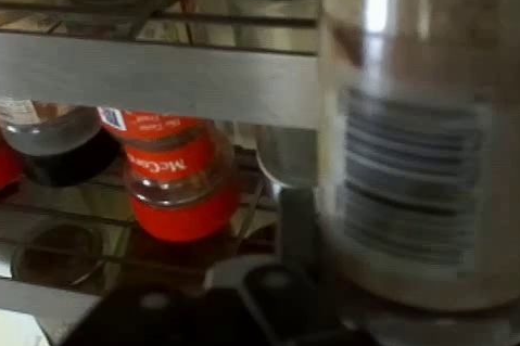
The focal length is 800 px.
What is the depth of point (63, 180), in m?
0.329
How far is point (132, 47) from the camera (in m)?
0.206
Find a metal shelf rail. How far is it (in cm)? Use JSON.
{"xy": [215, 75], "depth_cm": 20.4}
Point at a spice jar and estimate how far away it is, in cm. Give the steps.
Pixel: (181, 170)
Edges: (125, 182), (229, 146)
Apparent span = sqrt((229 - 125)^2 + (182 - 146)^2) = 110 px
Actual span: about 4.2 cm
Distance from the camera = focal length * actual span / apparent span = 800 * 4.2 / 110 = 30.5 cm
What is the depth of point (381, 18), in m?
0.105
